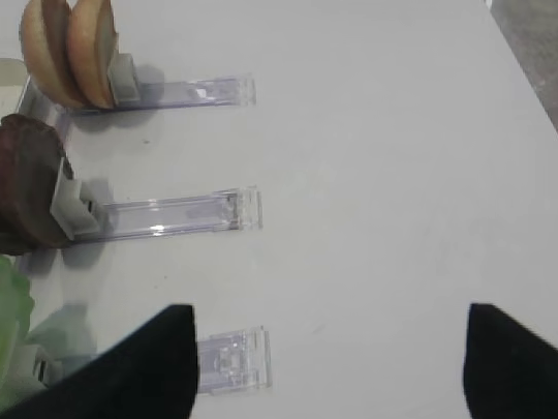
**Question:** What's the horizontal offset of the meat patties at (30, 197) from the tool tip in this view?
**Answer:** 0.171 meters to the left.

